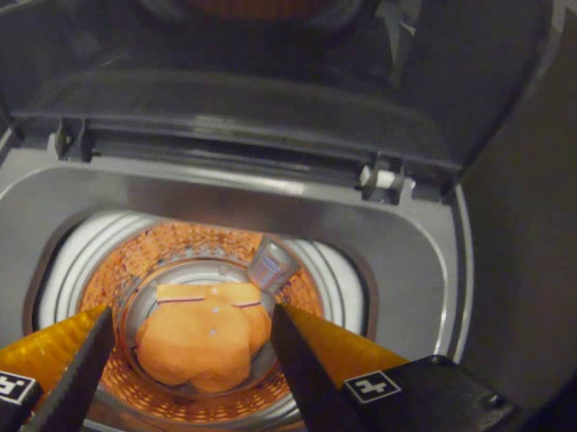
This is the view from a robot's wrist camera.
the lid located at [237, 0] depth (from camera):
10.5 cm
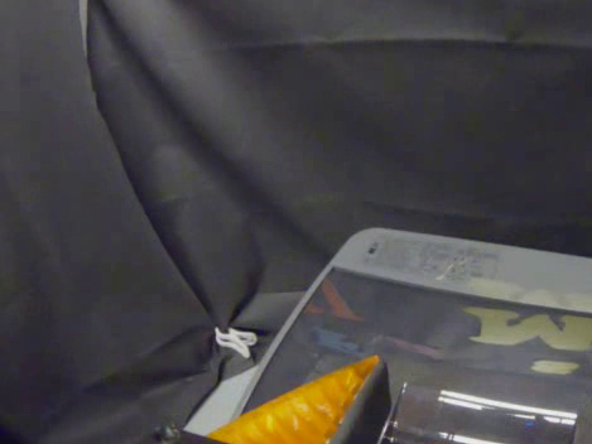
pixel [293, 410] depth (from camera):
11.6 cm
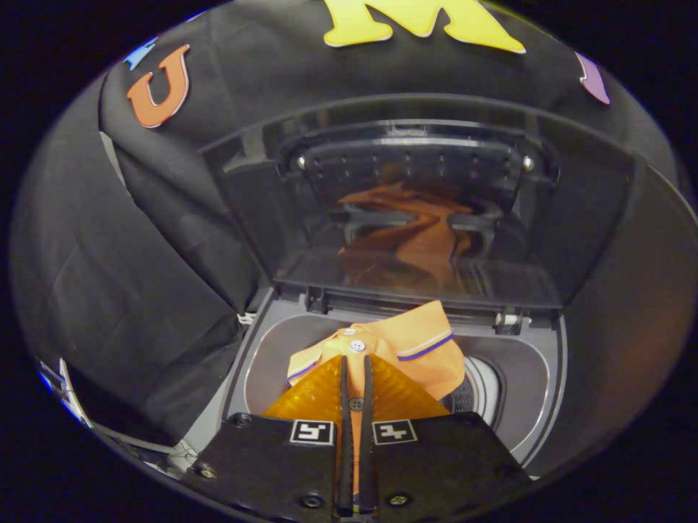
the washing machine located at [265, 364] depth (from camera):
22.7 cm
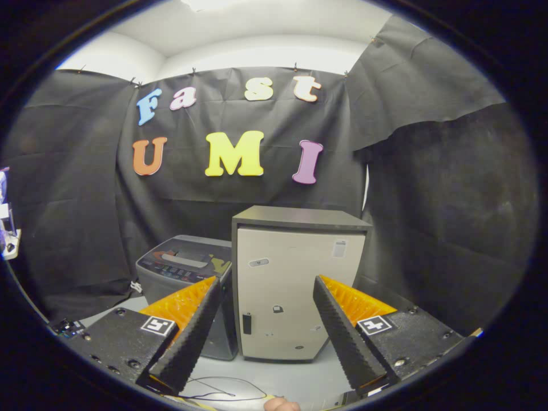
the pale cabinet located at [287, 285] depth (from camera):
19.2 cm
